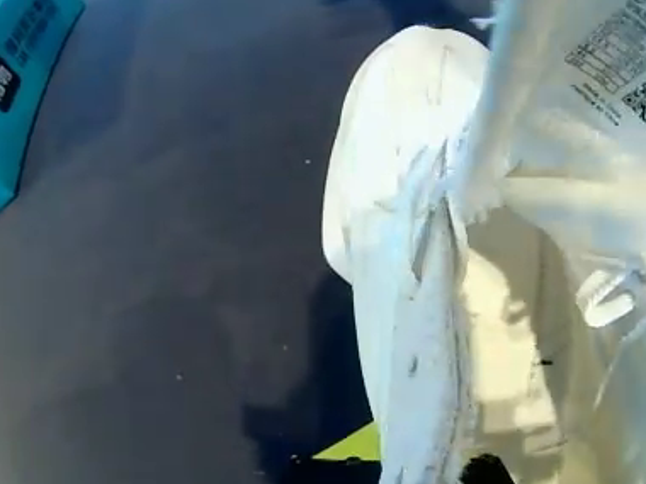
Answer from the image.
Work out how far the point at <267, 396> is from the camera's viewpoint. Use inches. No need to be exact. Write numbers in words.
Six inches
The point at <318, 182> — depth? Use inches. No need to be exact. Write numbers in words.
Seven inches
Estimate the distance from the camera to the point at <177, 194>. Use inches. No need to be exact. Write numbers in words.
Eight inches
